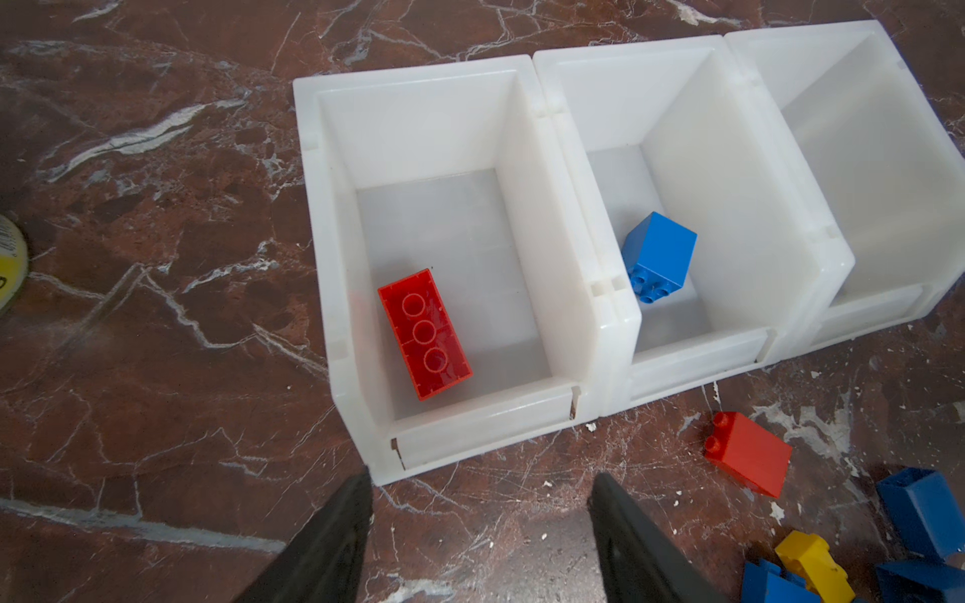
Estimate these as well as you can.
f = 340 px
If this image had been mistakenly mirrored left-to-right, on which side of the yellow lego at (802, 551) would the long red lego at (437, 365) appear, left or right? right
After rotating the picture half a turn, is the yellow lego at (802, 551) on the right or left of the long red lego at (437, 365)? left
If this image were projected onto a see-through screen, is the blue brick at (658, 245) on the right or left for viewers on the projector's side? right
